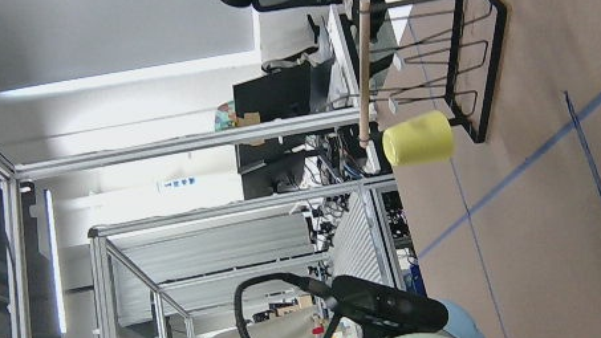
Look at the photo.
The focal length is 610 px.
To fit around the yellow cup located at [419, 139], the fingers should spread 6.6 cm.
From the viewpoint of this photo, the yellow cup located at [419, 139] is 88.1 cm away.
